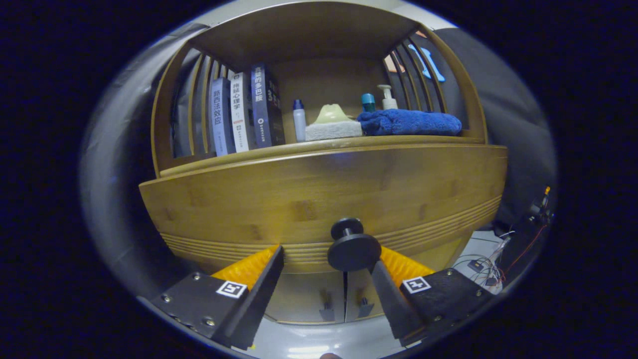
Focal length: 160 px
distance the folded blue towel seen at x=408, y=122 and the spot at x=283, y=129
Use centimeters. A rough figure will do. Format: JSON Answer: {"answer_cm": 37}
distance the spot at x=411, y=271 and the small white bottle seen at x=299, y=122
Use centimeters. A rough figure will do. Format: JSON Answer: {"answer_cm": 40}
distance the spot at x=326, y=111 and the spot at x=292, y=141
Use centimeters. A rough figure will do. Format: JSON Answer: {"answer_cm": 30}
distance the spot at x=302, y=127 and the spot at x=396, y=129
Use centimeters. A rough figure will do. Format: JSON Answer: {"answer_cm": 25}
